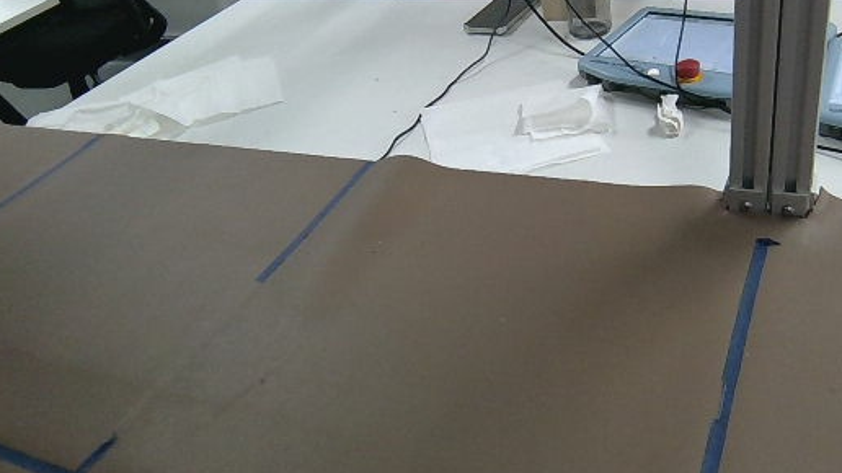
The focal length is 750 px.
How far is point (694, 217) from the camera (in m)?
0.631
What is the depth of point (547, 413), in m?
0.494
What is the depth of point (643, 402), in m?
0.489
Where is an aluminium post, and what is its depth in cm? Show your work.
Location: (784, 31)
Opposite edges: (735, 30), (824, 34)
Size in pixels = √((824 − 735)² + (34 − 30)²) = 89 px
Physical size ≈ 5.9 cm
Distance = focal length × physical size / size in pixels = 750 × 5.9 / 89 = 49.7 cm
